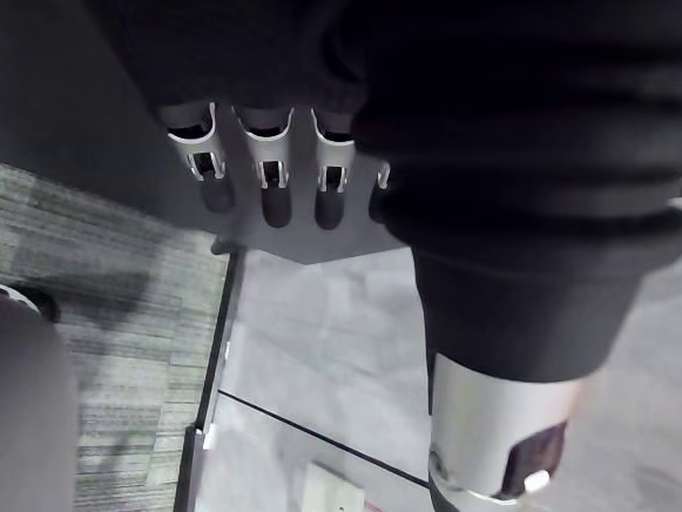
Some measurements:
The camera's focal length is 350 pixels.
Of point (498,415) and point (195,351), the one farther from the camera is point (195,351).
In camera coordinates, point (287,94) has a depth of 8.0 cm.
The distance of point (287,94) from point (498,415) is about 8.0 cm.
